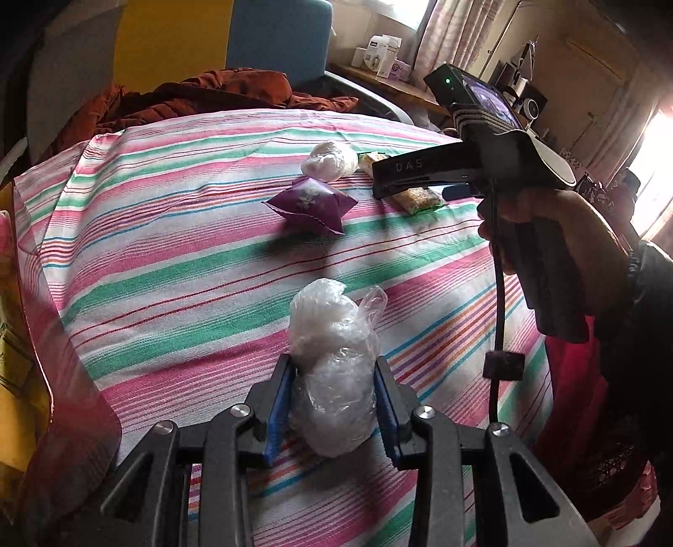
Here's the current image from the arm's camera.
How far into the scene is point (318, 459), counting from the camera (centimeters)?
10.1 centimeters
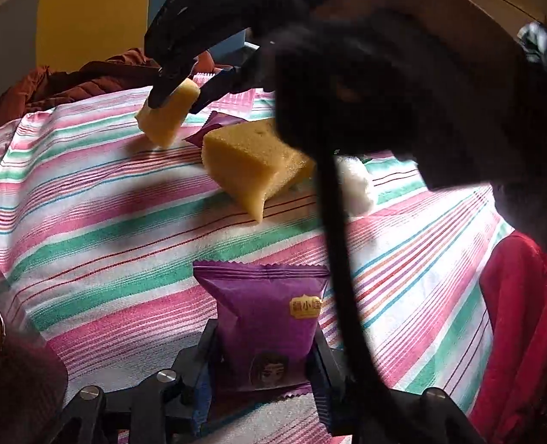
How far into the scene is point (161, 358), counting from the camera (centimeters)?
10.2 centimeters
